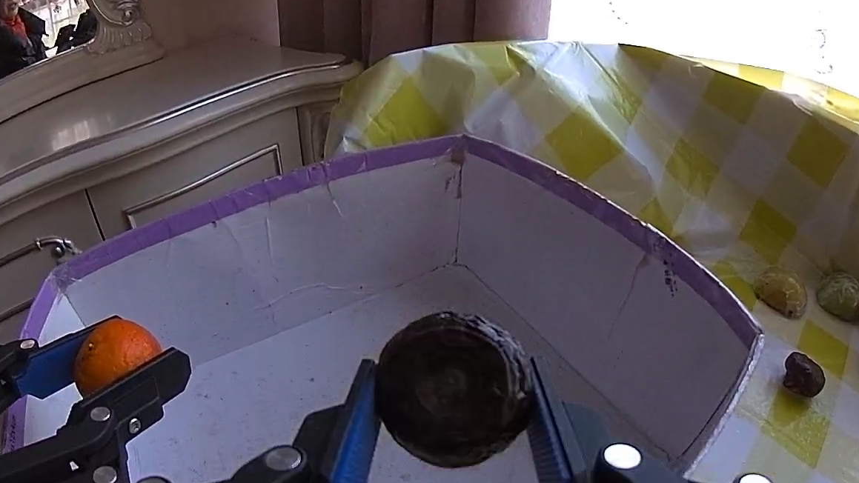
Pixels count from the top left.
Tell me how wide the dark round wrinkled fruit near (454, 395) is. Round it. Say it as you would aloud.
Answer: Four centimetres
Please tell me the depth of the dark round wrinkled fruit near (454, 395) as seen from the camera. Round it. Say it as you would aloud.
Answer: Ten centimetres
